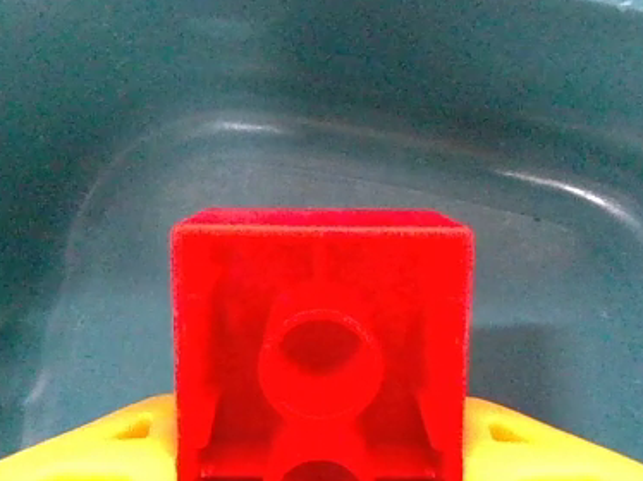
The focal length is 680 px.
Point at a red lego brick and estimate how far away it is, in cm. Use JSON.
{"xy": [322, 320], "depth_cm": 6.8}
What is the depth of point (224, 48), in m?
0.119
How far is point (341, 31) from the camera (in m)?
0.110
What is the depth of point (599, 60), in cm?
10.3
